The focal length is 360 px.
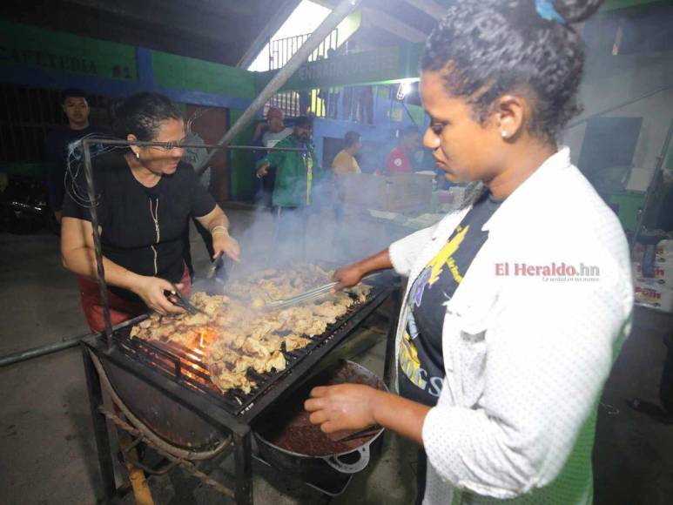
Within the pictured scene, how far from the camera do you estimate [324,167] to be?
13.9 m

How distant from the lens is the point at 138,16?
11.5 meters

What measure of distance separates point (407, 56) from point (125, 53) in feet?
26.5

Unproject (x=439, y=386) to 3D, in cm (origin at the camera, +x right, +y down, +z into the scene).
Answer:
(39, 51, 139)

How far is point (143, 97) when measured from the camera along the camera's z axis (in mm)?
2244

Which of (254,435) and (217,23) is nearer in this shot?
(254,435)

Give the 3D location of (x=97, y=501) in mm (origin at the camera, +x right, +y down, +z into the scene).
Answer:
(-1753, 1827, 2666)

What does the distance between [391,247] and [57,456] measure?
326 cm

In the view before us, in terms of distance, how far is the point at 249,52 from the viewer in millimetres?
14469

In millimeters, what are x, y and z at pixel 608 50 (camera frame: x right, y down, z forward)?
(4940, -3682, 6598)

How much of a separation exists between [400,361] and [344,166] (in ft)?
20.1

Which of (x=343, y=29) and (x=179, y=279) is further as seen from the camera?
(x=343, y=29)

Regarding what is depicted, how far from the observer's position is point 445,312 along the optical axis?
1228mm

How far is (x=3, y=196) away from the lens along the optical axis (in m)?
8.59

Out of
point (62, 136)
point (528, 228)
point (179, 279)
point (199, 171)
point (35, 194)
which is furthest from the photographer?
point (35, 194)

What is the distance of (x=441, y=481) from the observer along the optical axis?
1.41 meters

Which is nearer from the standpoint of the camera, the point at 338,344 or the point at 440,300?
the point at 440,300

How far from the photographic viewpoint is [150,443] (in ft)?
5.81

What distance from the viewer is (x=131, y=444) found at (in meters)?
2.16

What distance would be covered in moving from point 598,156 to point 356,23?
1205cm

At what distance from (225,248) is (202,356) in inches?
43.9

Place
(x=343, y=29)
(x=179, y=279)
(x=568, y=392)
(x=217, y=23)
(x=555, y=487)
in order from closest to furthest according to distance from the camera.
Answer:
(x=568, y=392) < (x=555, y=487) < (x=179, y=279) < (x=217, y=23) < (x=343, y=29)

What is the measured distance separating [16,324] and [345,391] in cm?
581
